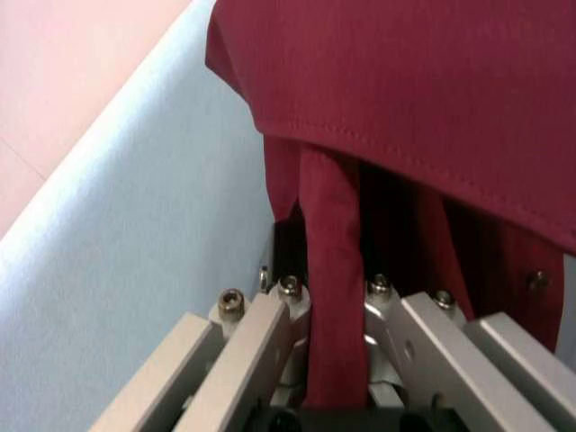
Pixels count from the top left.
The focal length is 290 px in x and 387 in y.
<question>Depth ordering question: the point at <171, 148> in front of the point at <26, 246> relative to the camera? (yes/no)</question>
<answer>no</answer>
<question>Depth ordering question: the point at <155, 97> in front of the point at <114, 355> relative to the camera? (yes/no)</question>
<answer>no</answer>
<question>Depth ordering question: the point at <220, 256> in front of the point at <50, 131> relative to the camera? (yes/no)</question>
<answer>no</answer>
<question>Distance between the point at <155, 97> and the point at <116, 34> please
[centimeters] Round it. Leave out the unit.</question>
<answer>15</answer>
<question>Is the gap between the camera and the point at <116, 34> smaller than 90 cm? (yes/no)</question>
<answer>yes</answer>
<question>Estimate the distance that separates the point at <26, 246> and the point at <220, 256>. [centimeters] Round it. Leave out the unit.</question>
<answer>30</answer>
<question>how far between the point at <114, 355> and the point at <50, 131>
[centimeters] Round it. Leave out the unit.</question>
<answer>29</answer>
